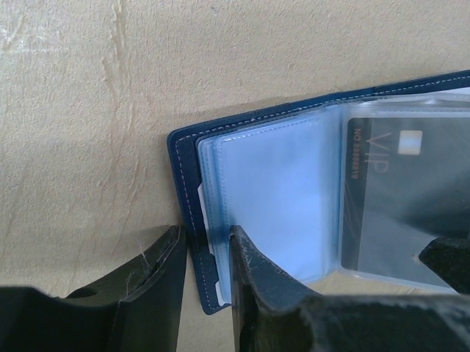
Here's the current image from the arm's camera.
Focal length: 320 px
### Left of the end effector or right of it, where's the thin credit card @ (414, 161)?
Right.

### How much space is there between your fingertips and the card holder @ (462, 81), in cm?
15.6 centimetres.

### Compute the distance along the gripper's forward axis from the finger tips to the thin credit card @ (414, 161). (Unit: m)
0.020 metres.

